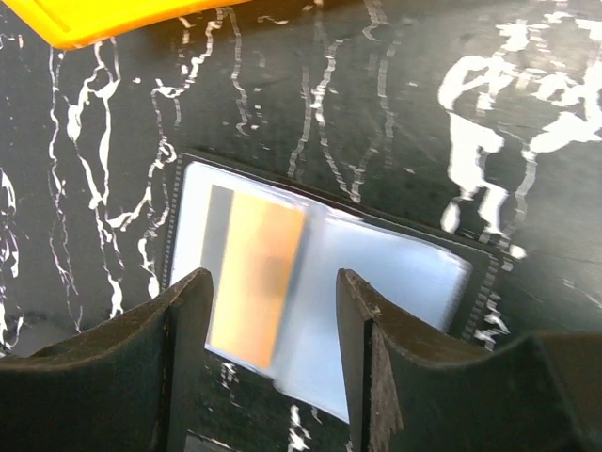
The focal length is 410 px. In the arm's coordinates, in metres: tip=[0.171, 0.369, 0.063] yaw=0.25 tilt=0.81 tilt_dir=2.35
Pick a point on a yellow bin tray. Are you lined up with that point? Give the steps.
Yellow bin tray: pixel (73, 23)
Spot straight below the gripper: (312, 255)
Gap right in the picture: about -0.104 m
Gap up in the picture: about 0.102 m
Picture right, in the arm's axes = (cos(yaw), sin(yaw)) = (cos(0.25), sin(0.25)) = (0.969, 0.247)
Picture up, in the arm's axes = (-sin(yaw), cos(yaw)) = (-0.247, 0.969)
Move = gap right * picture right + gap up * picture up = -0.104 * (0.969, 0.247) + 0.102 * (-0.247, 0.969) = (-0.126, 0.073) m
Target = tip + move = (0.171, 0.369) + (-0.126, 0.073) = (0.045, 0.442) m
Length of the move = sqrt((-0.126)^2 + 0.073^2) = 0.146 m
Lined up (within 0.02 m)? 0.146 >= 0.02, so no
